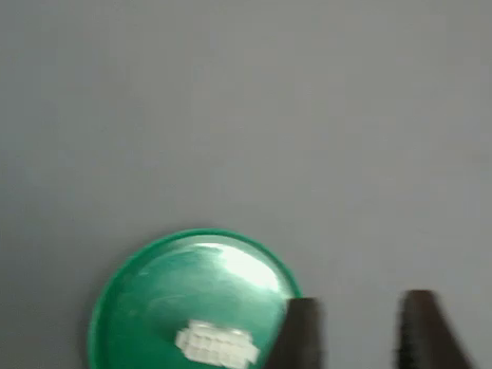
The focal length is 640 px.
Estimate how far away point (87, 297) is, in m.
0.253
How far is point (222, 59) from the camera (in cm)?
26.7
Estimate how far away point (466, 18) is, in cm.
28.7
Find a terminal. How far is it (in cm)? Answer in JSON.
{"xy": [214, 345], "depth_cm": 24.2}
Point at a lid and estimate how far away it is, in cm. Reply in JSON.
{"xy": [150, 293], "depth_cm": 25.5}
